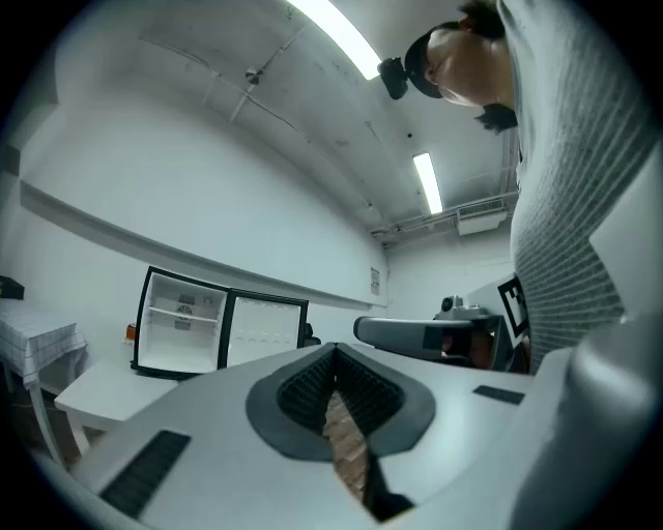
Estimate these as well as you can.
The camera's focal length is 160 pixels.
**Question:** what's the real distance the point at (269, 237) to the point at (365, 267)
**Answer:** Around 7 feet

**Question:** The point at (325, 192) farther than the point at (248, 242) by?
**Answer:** Around 4 feet

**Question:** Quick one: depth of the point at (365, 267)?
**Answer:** Around 10 feet

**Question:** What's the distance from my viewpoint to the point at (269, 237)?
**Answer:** Around 5 feet

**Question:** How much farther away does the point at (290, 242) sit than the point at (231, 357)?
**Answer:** Around 4 feet

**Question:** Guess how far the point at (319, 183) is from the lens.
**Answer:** Around 8 feet

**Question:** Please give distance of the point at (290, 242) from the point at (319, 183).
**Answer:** Around 4 feet

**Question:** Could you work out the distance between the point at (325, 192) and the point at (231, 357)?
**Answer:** Around 8 feet

